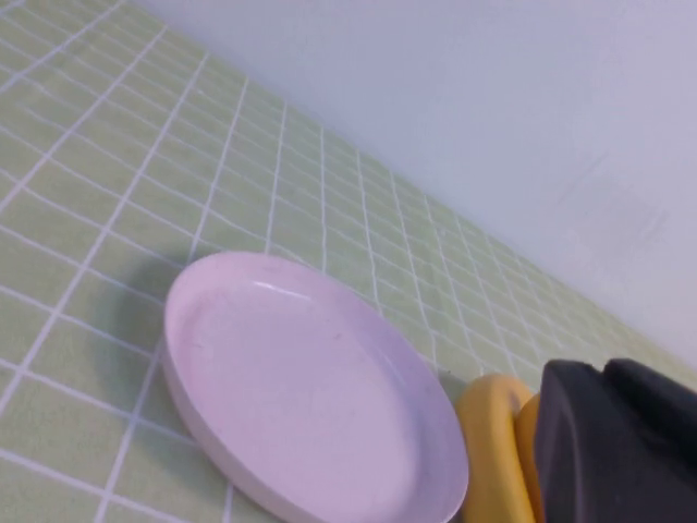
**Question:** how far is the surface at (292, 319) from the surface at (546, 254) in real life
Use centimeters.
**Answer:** 51.3 centimetres

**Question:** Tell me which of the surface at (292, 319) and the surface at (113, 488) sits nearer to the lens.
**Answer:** The surface at (113, 488)

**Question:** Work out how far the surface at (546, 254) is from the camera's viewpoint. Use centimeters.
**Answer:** 82.7 centimetres

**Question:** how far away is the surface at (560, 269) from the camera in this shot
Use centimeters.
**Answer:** 83.6 centimetres

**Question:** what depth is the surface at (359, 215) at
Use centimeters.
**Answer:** 61.4 centimetres

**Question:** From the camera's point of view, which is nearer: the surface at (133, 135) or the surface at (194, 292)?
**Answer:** The surface at (194, 292)

